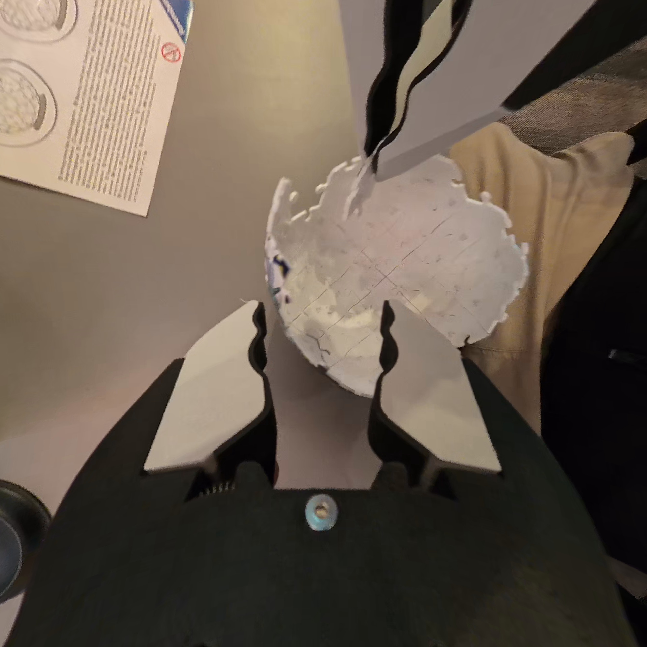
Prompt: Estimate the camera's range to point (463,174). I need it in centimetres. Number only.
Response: 26.3

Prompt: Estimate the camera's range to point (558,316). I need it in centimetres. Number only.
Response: 25.2

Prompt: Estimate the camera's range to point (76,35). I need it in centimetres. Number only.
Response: 17.5

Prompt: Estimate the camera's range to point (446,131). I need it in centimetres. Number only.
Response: 7.9

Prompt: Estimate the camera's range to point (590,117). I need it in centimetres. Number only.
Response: 104.4

